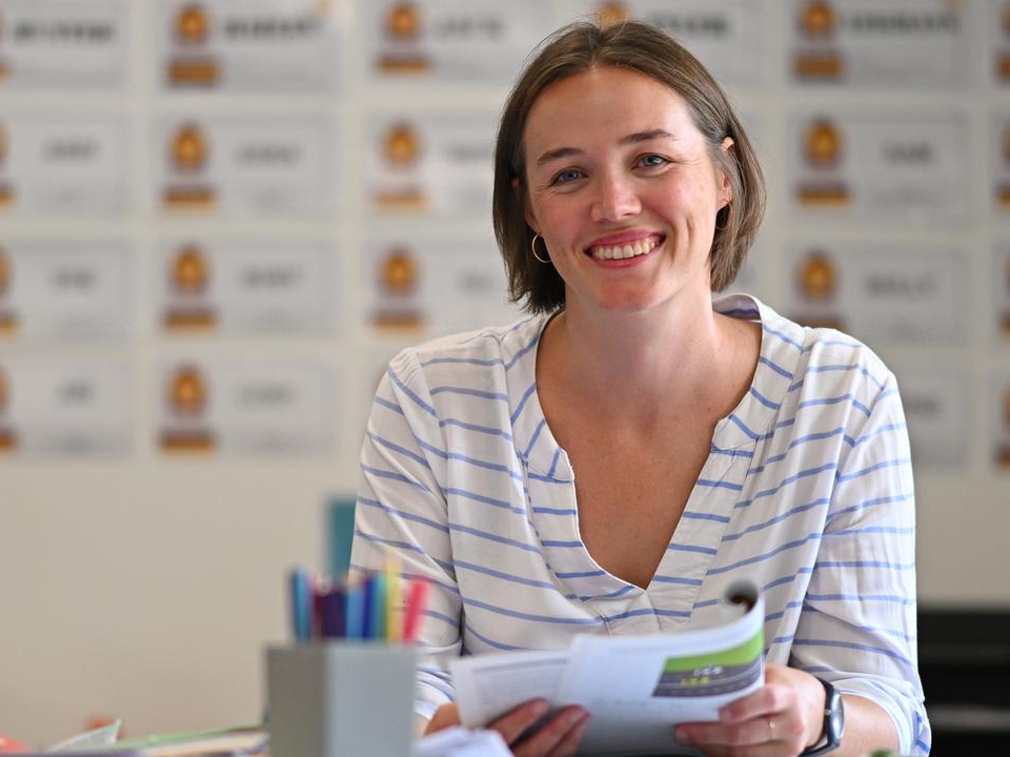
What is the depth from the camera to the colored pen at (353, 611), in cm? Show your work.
Edge pixels: (355, 583), (354, 640)
Actual span across the line of sight ≈ 3.6 cm
Span in pixels = √((355 − 354)² + (640 − 583)²) = 57 px
Focal length ≈ 2860 px
Distance from the camera = focal length × actual span ÷ span in pixels = 2860 × 3.6 ÷ 57 = 180.6 cm
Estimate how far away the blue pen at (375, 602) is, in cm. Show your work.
Edge pixels: (376, 571), (376, 641)
Actual span across the line of sight ≈ 4.4 cm
Span in pixels = 641 − 571 = 70 px
Distance from the camera = focal length × actual span ÷ span in pixels = 2860 × 4.4 ÷ 70 = 179.8 cm
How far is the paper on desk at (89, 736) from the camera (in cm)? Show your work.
Edge pixels: (52, 748), (122, 721)
Actual span across the line of sight ≈ 5.9 cm
Span in pixels = √((122 − 52)² + (748 − 721)²) = 75 px
Distance from the camera = focal length × actual span ÷ span in pixels = 2860 × 5.9 ÷ 75 = 225.0 cm
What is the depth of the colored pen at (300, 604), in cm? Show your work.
Edge pixels: (299, 568), (302, 641)
Actual span across the line of sight ≈ 4.6 cm
Span in pixels = √((302 − 299)² + (641 − 568)²) = 73 px
Distance from the camera = focal length × actual span ÷ span in pixels = 2860 × 4.6 ÷ 73 = 180.2 cm
